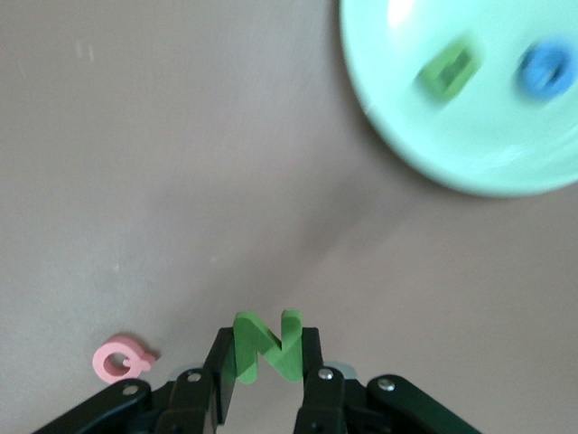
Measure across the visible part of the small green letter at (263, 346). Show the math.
Physical size ≈ 2.8 cm
Edge pixels: (235, 347), (301, 346)
Size in the image = √((301 - 235)² + (347 - 346)²) = 66 px
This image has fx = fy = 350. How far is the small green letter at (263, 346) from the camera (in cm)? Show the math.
Depth = focal length · physical size / size in the image = 350 · 2.8 / 66 = 14.8 cm
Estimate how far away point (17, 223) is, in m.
0.219
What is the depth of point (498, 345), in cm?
24.9
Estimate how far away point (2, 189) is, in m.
0.214
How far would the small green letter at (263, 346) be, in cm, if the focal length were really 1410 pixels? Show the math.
Depth = focal length · physical size / size in the image = 1410 · 2.8 / 66 = 59.8 cm
